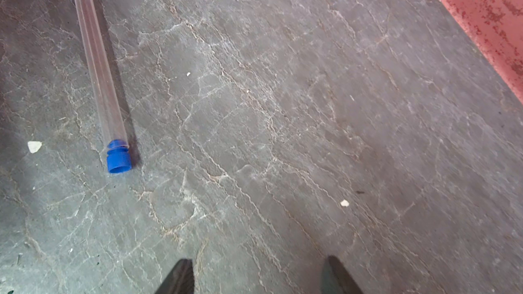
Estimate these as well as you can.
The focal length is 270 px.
[request] Coming at the blue stopper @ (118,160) from the side opposite the gripper: is that from the left or right in the image? Answer in JSON.
[reply] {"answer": "left"}
[request] Of the two sideways gaps around the test tube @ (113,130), is the gap to the left border the smaller one? Answer in JSON.
[reply] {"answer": "yes"}
[request] In a 1x2 grid whose cells are indexed by decreasing x, which cell contains the test tube, column 0 or column 1? Answer in JSON.
[reply] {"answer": "column 1"}
